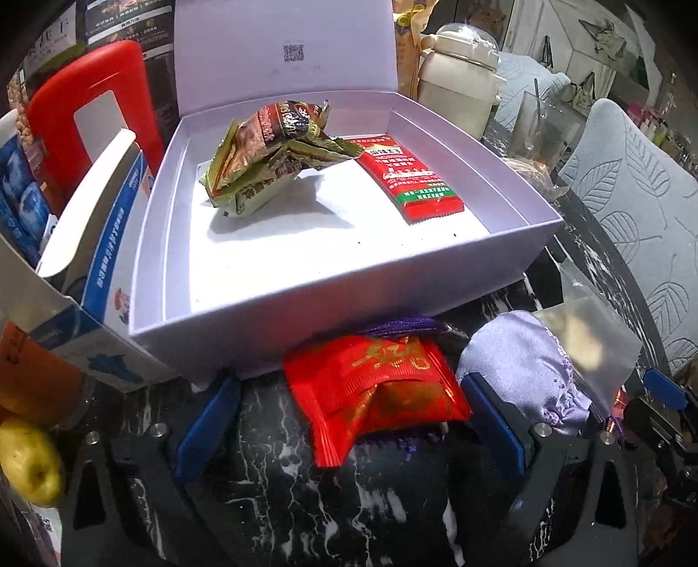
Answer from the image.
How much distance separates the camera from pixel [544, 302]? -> It's roughly 158 millimeters from the lens.
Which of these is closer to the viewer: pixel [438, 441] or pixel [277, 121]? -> Closer: pixel [438, 441]
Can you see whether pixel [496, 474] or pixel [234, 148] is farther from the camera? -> It's pixel [234, 148].
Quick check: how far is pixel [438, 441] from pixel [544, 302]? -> Approximately 130 millimeters.
